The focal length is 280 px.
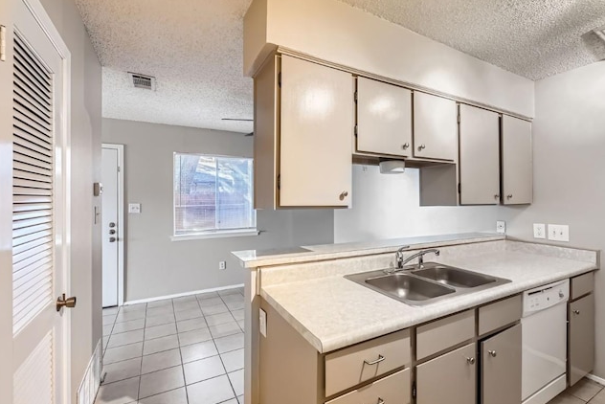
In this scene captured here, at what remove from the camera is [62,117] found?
132 cm

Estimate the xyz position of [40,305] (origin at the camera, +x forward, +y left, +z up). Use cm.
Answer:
(110, 103, -41)

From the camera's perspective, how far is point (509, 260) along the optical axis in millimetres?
2167

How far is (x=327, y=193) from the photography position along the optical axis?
150 cm

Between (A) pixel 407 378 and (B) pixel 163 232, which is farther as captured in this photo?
(B) pixel 163 232

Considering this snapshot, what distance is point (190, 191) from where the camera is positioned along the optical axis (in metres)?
4.09

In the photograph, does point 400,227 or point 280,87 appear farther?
point 400,227

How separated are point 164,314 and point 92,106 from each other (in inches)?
99.8

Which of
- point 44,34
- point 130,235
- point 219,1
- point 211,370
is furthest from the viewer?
point 130,235

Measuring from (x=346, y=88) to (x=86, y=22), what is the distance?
1.58 metres

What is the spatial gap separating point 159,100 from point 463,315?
10.5ft

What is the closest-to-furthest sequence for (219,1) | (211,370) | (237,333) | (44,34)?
(44,34), (219,1), (211,370), (237,333)

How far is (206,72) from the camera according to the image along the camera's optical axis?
7.52ft

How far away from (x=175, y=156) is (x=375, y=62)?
323cm

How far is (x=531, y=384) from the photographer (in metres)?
1.69

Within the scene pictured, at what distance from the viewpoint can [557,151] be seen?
2.31 metres

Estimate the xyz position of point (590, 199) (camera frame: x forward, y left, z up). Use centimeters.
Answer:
(213, -221, 2)

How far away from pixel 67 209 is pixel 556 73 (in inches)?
140

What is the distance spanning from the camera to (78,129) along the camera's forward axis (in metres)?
1.56

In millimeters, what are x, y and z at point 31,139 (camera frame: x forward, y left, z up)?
(1035, 1007, 233)

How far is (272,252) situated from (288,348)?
1.92 ft

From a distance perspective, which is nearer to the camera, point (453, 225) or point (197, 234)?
point (453, 225)

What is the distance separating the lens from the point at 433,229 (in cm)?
296
